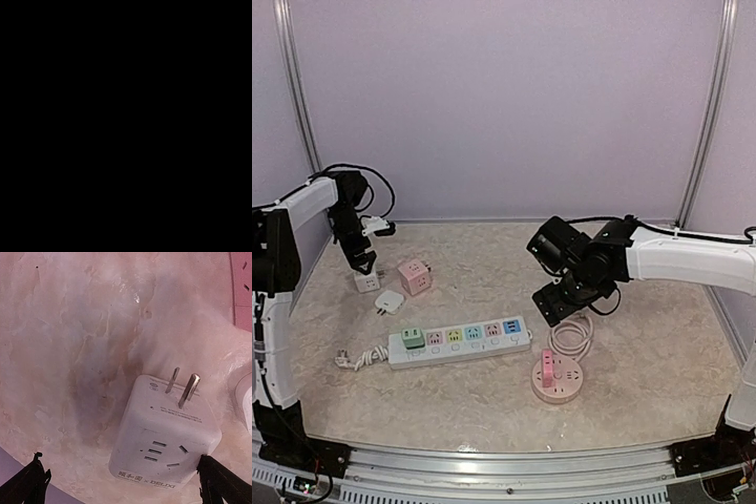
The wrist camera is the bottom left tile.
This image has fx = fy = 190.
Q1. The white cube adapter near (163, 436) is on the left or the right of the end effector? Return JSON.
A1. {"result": "right"}

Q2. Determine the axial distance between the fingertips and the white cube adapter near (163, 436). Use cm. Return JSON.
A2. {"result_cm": 0.6}

